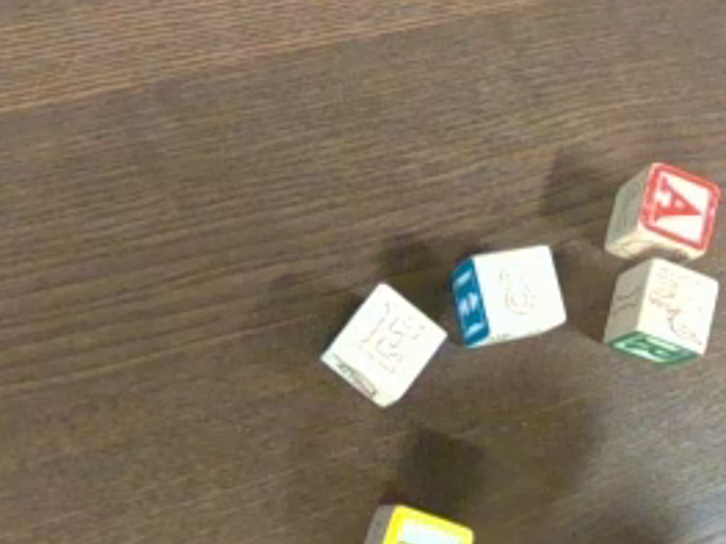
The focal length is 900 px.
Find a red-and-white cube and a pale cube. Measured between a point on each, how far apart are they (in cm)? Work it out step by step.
Red-and-white cube: pixel (666, 205), depth ≈ 35.0 cm
Pale cube: pixel (382, 346), depth ≈ 31.6 cm
Offset in the image plane ≈ 12.4 cm
Depth offset = 35.0 - 31.6 = 3.4 cm
Straight-line distance = sqrt(offset in the image plane^2 + depth offset^2) = sqrt(12.4^2 + 3.4^2) = 12.9 cm
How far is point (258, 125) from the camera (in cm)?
35.1
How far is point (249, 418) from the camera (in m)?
0.332
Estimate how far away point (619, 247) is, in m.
0.368
